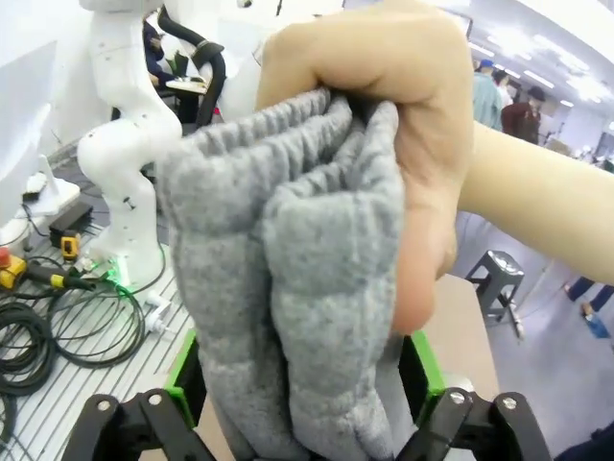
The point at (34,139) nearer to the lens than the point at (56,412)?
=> No.
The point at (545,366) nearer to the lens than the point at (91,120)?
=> Yes.
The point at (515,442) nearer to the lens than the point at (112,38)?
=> Yes.
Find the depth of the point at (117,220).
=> 67 centimeters.
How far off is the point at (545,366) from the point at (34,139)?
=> 286 centimeters.
